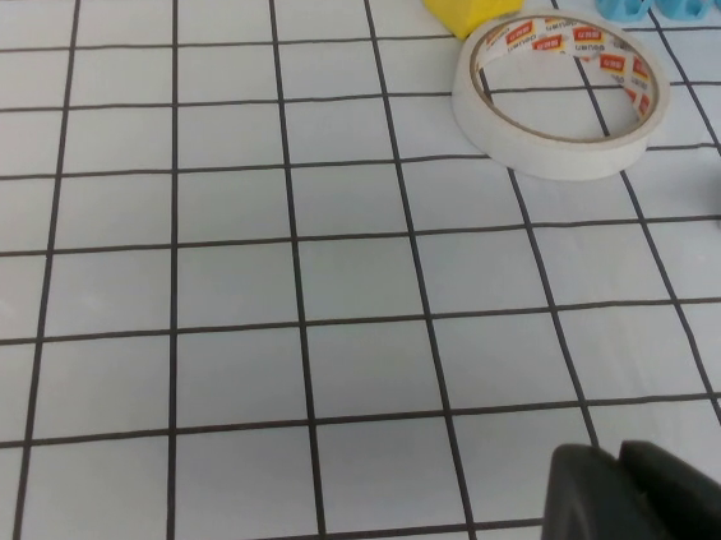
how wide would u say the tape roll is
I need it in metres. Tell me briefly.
Around 0.093 meters, I'd say.
